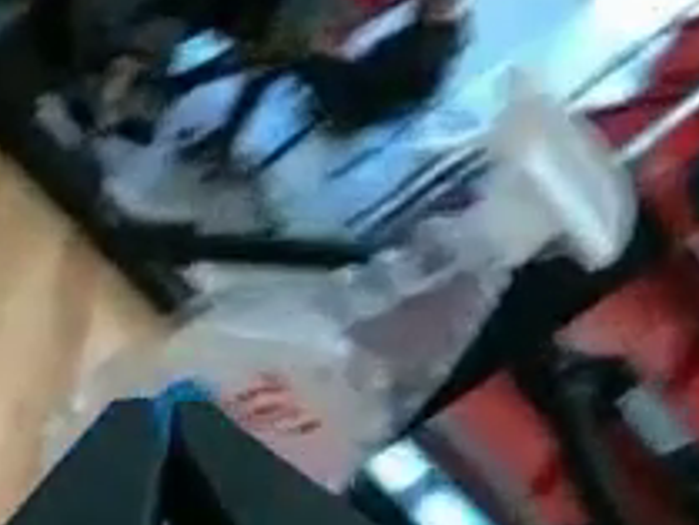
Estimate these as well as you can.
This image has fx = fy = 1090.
[request] Tell me the distance from the viewpoint to the spot at (265, 483). Answer in a sentence.
[reply] The depth at the spot at (265, 483) is 8.6 cm.
[request] Compared to the spot at (41, 469), how much farther from the lens is the spot at (85, 402)? Answer in a sentence.
[reply] Seen from the camera, the spot at (85, 402) lies further off than the spot at (41, 469) by about 6.7 cm.
[request] What's the camera depth reading for the spot at (389, 386)? Answer in a sentence.
[reply] The camera is separated from the spot at (389, 386) by 50.1 cm.
[request] Of the spot at (88, 299) and the spot at (376, 336), which sits deeper in the scene? Answer in a sentence.
[reply] Of the pair the spot at (88, 299) and the spot at (376, 336), the one farther out is the spot at (88, 299).
